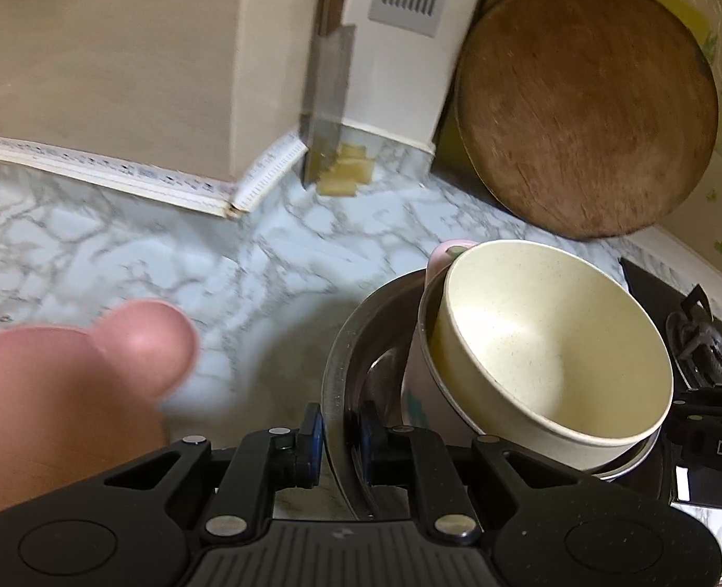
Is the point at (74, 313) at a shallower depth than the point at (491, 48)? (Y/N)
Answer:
Y
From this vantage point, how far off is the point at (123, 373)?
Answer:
It's 8.2 inches away.
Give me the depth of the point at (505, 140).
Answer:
Roughly 17.7 inches.
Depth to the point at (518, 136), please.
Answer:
Looks like 17.4 inches.
